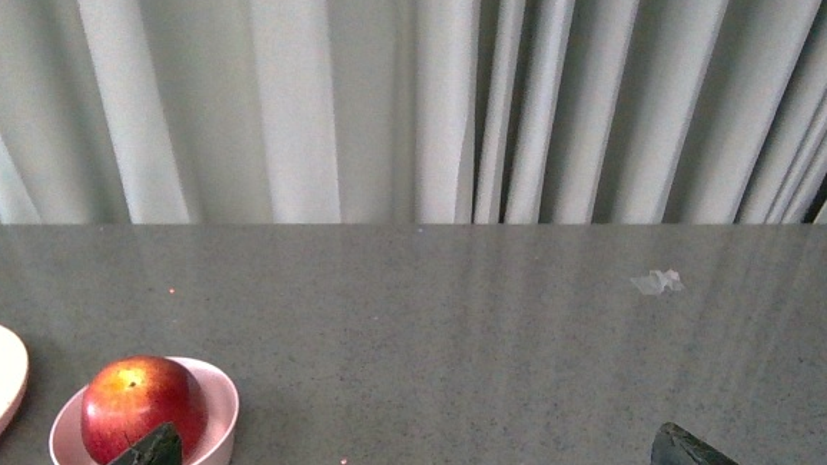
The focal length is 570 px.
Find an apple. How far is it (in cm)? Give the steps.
Position in the image: (142, 391)
Edge pixels: (81, 412), (204, 407)
Size in pixels = √((204 − 81)² + (412 − 407)²) = 123 px
Physical size ≈ 7.4 cm
Depth = focal length × physical size / size in pixels = 570 × 7.4 / 123 = 34.3 cm
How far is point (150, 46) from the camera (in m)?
0.622
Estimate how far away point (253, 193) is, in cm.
74.0
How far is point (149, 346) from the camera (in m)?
0.517
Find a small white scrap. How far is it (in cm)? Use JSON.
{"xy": [653, 284], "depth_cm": 60.7}
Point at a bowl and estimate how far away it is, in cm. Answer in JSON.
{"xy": [208, 461], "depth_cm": 36.0}
